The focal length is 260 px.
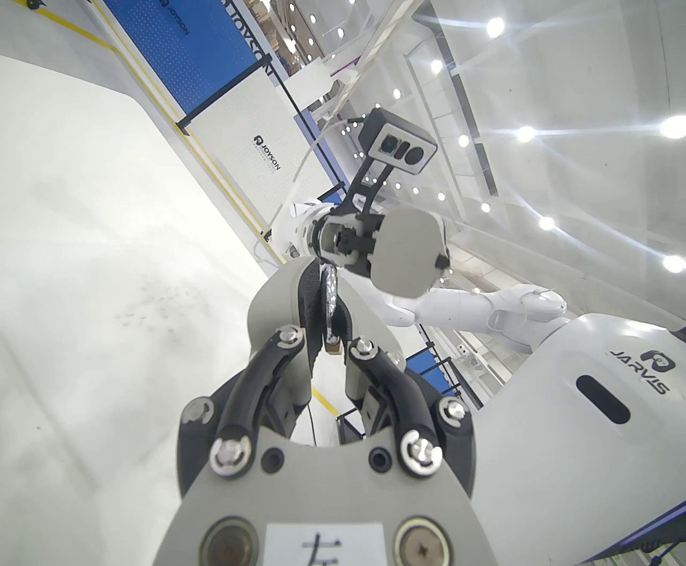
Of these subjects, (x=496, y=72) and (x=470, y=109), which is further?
(x=470, y=109)

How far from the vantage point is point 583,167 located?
507.5 centimetres

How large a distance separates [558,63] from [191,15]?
634.8 cm

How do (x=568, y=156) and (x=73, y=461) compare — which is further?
(x=568, y=156)

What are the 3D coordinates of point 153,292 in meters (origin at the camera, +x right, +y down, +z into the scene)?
(-0.214, 0.011, 0.298)

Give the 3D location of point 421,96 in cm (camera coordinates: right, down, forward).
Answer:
(258.2, -547.0, 725.7)

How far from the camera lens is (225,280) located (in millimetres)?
472

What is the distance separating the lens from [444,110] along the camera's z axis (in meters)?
6.979

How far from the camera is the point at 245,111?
8.525ft

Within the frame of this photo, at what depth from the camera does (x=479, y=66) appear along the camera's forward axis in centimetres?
564.1

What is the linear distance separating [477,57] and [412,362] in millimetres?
6993

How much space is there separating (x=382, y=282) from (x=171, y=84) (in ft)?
11.145

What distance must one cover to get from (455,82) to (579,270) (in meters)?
5.902

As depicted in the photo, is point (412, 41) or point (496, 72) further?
point (412, 41)

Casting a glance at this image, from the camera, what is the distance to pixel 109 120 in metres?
0.380

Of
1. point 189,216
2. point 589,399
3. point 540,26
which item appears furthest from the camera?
point 540,26

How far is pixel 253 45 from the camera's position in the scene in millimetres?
2358

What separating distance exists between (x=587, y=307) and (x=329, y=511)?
946.9 cm

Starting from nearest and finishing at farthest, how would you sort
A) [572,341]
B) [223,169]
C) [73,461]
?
[73,461], [572,341], [223,169]

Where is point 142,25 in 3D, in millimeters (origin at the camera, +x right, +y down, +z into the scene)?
(-1783, -2406, 2124)

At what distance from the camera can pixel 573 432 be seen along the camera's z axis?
302 millimetres

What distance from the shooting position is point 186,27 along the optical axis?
7.192 feet

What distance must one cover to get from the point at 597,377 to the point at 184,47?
11.652 feet
